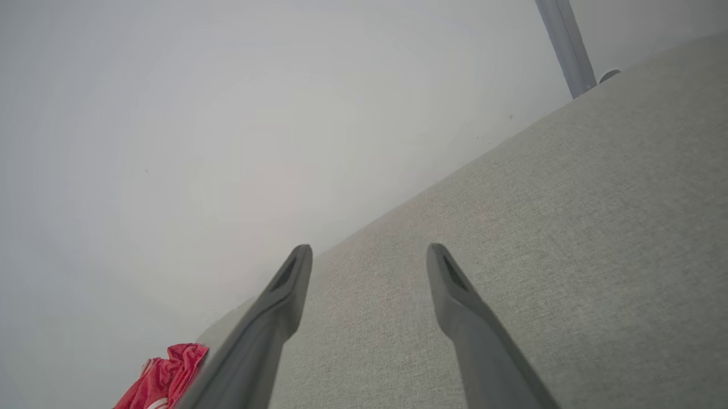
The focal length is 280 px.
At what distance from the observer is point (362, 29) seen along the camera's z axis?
454 mm

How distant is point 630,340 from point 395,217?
0.931 ft

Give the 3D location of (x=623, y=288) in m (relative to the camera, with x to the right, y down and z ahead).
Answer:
(0.159, 0.051, 0.166)

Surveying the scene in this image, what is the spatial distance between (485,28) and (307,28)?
28.9 centimetres

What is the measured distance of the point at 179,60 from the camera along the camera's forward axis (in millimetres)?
484

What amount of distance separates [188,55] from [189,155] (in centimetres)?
19.6

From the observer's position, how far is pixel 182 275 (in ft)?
2.56

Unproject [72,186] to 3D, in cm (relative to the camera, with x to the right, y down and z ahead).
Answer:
(-68.2, -4.5, 63.1)

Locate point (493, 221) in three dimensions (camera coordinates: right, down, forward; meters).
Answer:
(0.126, 0.016, 0.270)

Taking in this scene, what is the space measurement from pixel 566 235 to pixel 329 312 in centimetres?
26.0

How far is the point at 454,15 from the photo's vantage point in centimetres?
43.6

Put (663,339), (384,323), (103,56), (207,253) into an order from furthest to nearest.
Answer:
(207,253)
(103,56)
(384,323)
(663,339)

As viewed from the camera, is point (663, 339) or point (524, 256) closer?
point (663, 339)

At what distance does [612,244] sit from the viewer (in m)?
0.19

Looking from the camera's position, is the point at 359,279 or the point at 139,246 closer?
the point at 359,279

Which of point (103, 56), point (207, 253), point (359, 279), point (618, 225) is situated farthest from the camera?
point (207, 253)

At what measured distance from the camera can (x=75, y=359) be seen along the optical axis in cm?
85.9

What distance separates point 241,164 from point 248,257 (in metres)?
0.26

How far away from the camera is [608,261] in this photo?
0.18m

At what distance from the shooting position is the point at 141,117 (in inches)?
21.29

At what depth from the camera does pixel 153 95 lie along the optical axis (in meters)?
0.52

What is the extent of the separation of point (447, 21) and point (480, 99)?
14.0cm

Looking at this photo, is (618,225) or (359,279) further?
(359,279)
